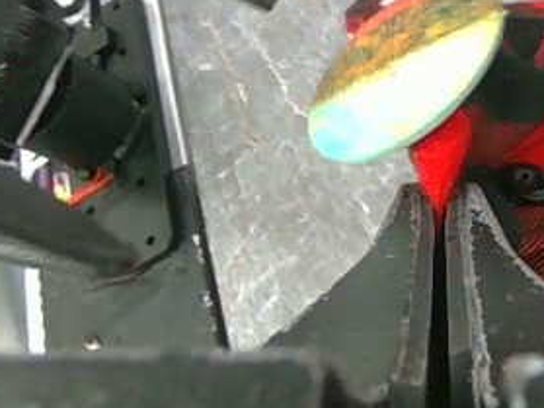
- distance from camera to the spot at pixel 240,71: 523 mm.
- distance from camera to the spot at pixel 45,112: 500 mm.
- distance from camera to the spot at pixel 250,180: 492 mm.
